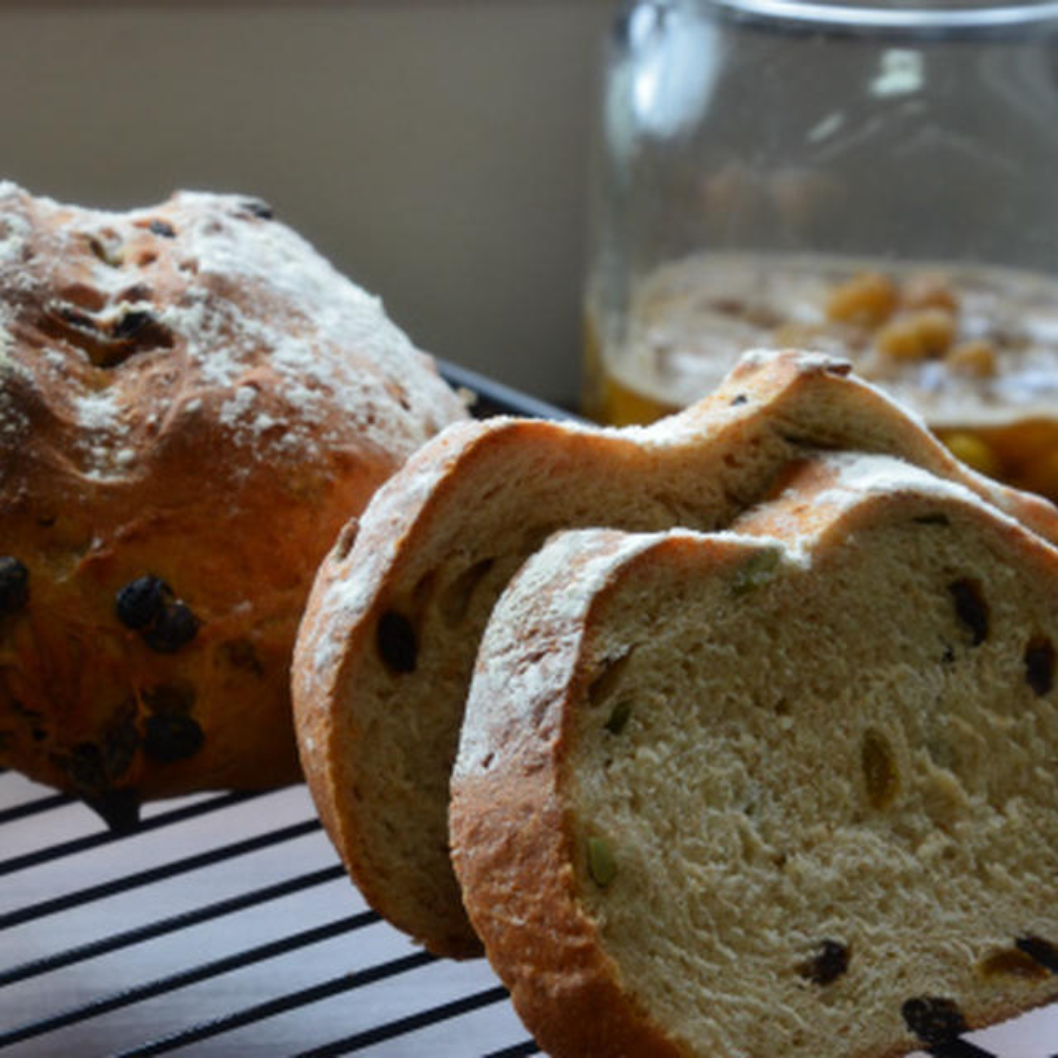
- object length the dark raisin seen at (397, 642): 1.0 centimetres.
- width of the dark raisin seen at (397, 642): 0.6 centimetres.
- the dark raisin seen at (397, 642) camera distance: 47.1 centimetres.
